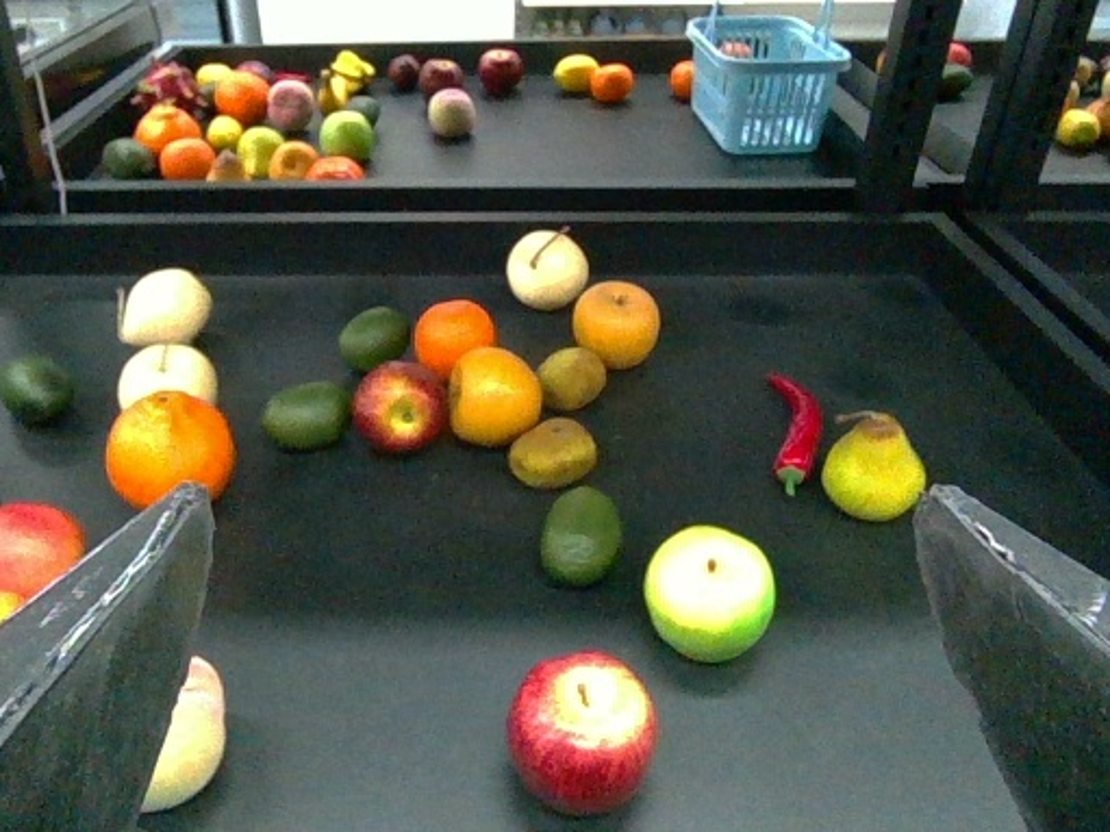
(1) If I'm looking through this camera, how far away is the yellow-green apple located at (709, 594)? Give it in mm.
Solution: 544
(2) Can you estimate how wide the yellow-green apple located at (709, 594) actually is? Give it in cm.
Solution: 8.4
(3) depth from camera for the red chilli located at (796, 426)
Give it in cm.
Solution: 74.8
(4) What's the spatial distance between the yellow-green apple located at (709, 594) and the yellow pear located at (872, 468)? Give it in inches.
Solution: 7.7
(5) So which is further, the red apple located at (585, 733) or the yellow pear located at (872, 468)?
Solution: yellow pear
